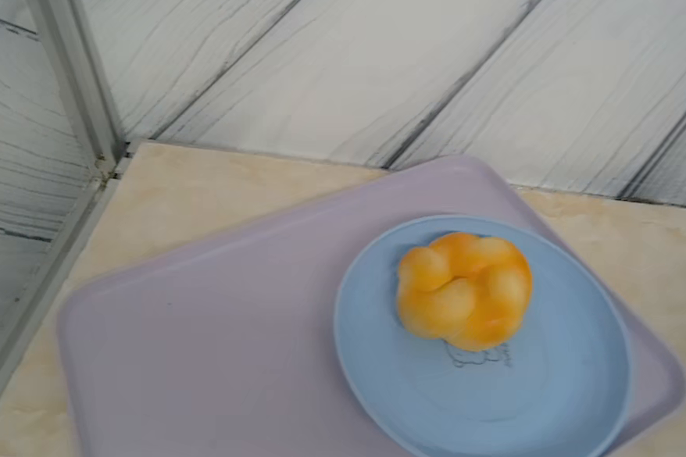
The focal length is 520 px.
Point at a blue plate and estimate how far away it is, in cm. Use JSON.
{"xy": [512, 414], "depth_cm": 32.9}
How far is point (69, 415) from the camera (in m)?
0.318
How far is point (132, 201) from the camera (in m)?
0.446
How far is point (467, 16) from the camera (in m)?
0.393
